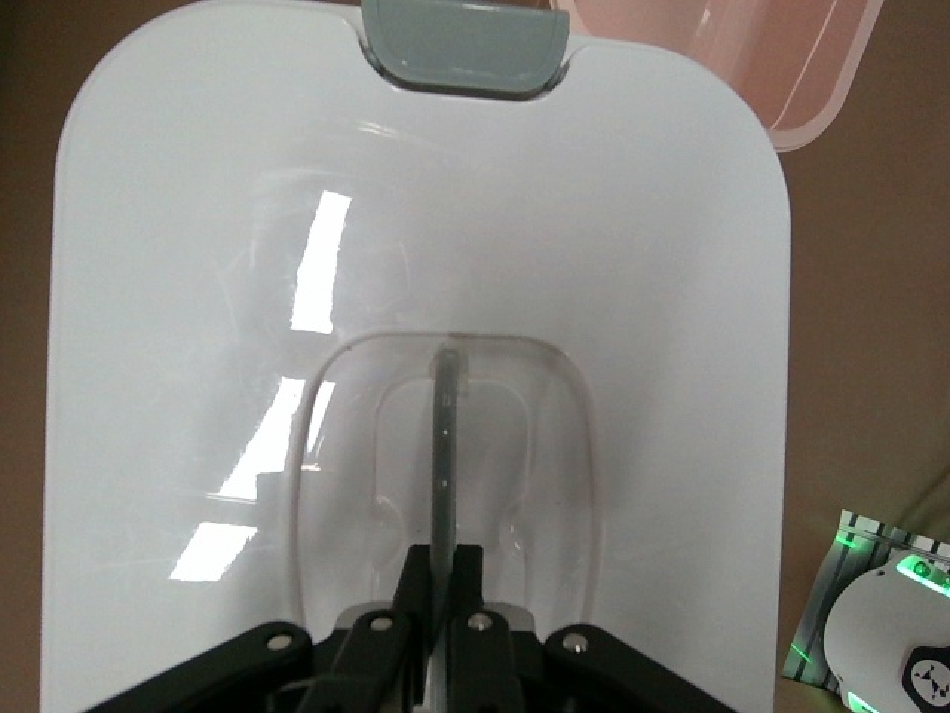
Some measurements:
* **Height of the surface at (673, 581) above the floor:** 349 millimeters.
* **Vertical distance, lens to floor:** 512 millimeters.
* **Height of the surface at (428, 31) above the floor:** 345 millimeters.
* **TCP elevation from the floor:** 356 millimeters.
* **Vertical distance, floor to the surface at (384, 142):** 335 millimeters.
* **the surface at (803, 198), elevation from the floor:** 0 millimeters.
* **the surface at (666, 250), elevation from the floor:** 344 millimeters.
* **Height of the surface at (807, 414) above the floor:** 0 millimeters.
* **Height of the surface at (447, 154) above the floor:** 337 millimeters.
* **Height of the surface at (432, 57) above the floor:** 344 millimeters.
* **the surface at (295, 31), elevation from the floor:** 339 millimeters.
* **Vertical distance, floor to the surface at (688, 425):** 345 millimeters.
